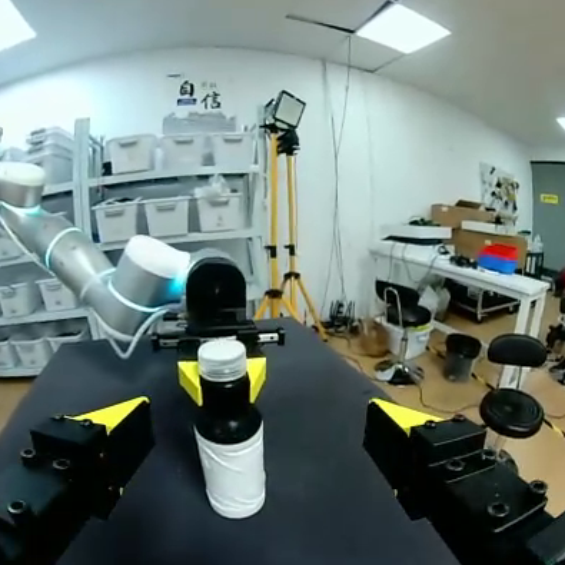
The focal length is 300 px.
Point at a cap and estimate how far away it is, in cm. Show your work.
Pixel: (220, 359)
Endpoints: (198, 360), (245, 360)
Size in pixels = 245 - 198 = 47 px
Actual size ≈ 3.7 cm
Depth = focal length · actual size / size in pixels = 300 · 3.7 / 47 = 23.6 cm
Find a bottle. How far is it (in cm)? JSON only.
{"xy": [228, 428], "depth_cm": 23.1}
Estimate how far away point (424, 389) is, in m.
1.689
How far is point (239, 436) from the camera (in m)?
0.232
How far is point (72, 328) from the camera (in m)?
1.783
